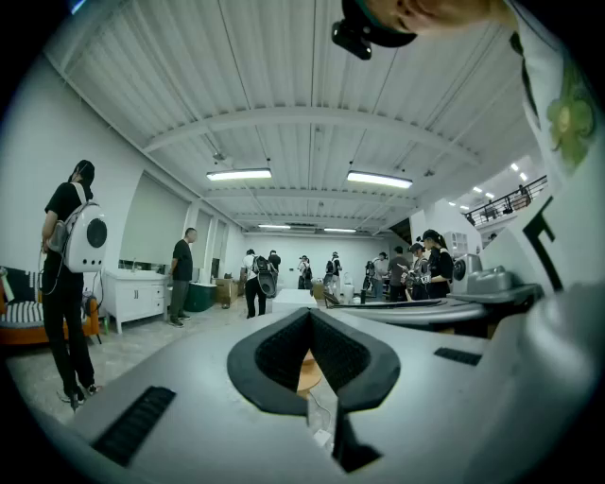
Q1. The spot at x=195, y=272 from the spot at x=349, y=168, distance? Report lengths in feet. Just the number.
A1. 15

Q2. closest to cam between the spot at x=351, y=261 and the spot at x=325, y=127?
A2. spot at x=325, y=127

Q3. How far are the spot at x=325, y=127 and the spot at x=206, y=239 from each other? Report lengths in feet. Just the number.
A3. 14

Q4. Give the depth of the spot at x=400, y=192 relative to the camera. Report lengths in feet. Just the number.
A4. 10

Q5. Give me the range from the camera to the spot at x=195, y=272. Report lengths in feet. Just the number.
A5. 11

